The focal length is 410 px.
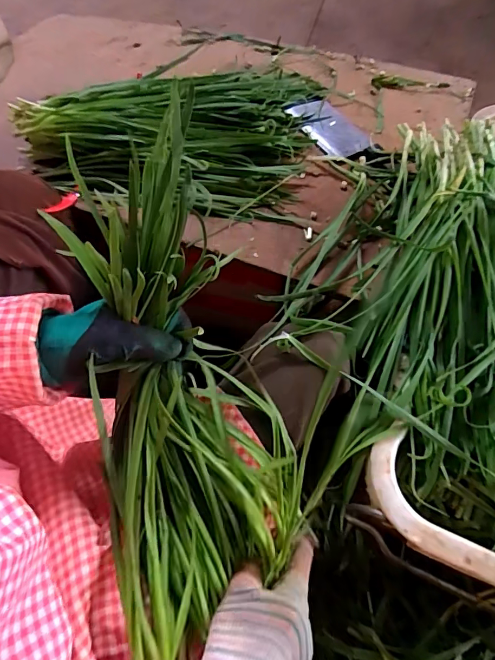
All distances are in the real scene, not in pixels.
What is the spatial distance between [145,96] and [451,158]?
16.88 inches

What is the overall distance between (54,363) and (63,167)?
1.329 ft

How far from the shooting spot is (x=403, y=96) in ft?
2.22

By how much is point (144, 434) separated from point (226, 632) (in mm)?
151

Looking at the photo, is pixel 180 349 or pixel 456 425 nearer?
pixel 180 349

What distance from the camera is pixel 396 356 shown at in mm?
439

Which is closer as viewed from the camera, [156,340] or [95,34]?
[156,340]

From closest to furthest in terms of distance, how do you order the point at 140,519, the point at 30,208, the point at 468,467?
the point at 140,519 → the point at 468,467 → the point at 30,208

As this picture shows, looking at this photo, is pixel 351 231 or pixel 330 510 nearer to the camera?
pixel 351 231

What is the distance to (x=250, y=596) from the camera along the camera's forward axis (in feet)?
1.06

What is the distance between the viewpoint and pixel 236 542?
0.38 m

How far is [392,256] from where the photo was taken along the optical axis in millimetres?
449

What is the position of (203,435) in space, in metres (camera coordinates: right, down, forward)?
(-0.035, 0.086, 0.346)

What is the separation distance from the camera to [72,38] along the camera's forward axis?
832 millimetres

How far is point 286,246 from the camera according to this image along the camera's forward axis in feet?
1.71

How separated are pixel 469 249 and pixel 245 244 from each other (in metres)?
0.27

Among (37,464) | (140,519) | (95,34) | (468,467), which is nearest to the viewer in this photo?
(140,519)

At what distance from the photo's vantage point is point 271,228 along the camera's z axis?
0.54 m

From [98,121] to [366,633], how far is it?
2.384ft

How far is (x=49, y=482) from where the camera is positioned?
0.36 metres

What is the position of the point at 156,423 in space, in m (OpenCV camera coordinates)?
(-0.070, 0.071, 0.329)

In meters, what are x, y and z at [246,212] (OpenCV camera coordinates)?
(-0.001, -0.160, 0.546)

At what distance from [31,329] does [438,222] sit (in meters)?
0.42
